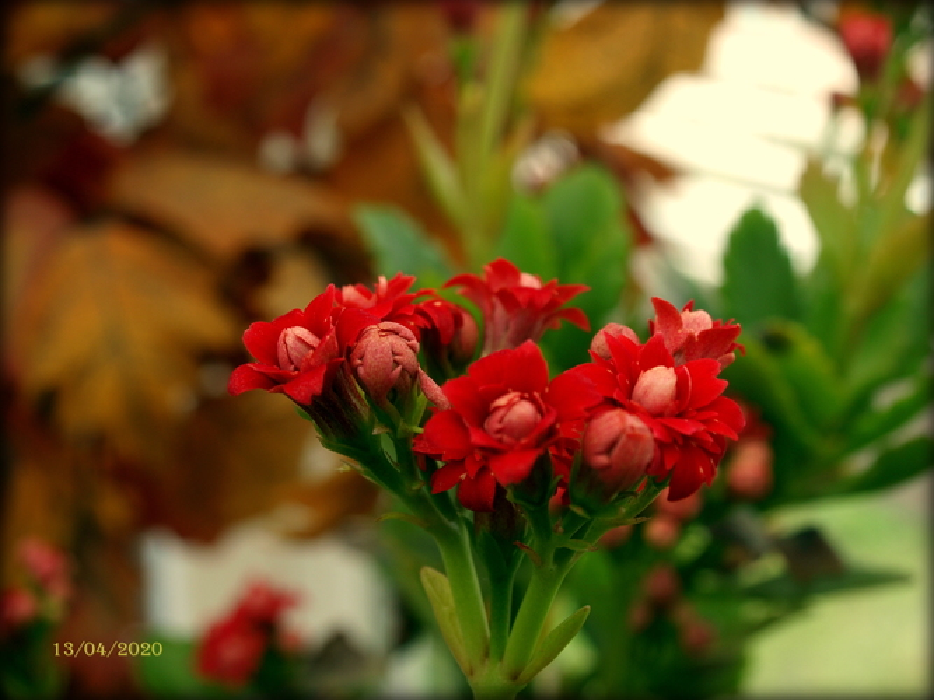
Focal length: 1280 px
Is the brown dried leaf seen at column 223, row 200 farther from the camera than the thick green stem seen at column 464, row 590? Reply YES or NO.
YES
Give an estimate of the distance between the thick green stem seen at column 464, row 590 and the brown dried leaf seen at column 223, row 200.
around 19.8cm
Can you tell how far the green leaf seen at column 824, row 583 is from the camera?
around 21.1cm
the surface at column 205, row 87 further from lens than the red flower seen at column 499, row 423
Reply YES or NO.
YES
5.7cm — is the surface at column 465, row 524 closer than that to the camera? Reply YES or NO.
NO
